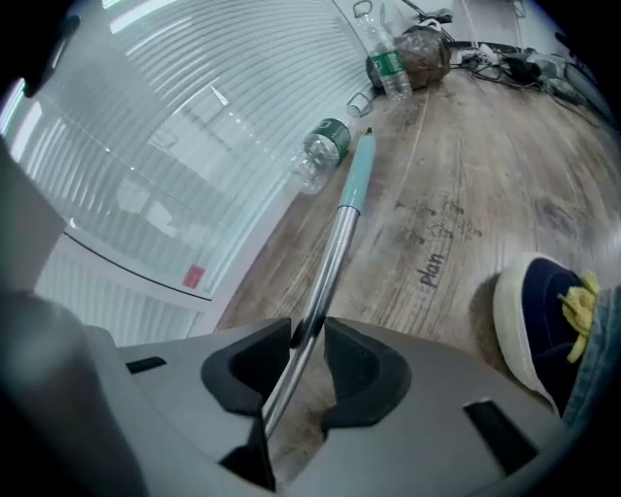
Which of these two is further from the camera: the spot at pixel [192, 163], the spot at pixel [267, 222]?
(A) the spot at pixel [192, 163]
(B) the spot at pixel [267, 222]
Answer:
(B) the spot at pixel [267, 222]
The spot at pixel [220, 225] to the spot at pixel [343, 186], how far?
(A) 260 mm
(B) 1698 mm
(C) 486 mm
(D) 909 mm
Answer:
(A) 260 mm
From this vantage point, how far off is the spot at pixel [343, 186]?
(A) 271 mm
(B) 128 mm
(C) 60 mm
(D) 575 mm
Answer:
(A) 271 mm
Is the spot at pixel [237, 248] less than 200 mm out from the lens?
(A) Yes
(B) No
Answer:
(B) No
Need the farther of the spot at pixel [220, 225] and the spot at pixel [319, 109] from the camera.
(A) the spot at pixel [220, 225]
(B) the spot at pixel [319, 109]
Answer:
(B) the spot at pixel [319, 109]
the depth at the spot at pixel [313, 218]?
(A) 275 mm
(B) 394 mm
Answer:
(A) 275 mm
